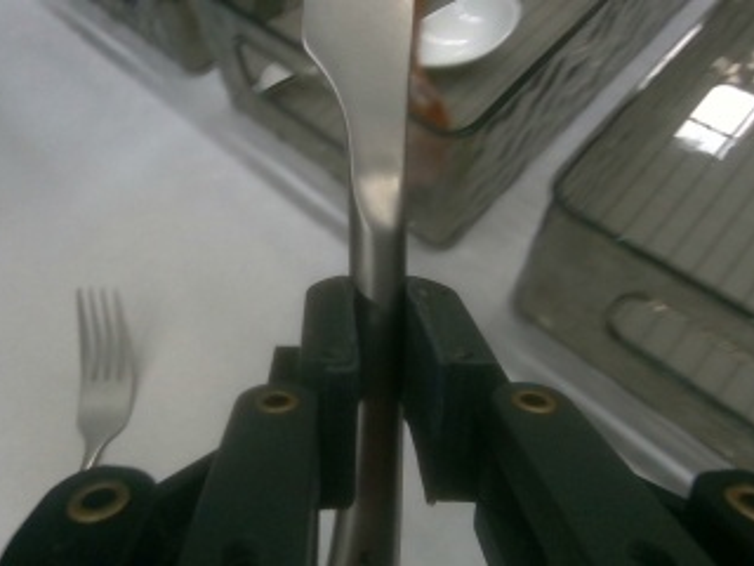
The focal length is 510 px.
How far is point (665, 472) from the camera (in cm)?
18.0
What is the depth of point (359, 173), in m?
0.094
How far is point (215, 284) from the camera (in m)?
0.235
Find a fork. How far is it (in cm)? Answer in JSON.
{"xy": [104, 338], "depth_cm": 22.9}
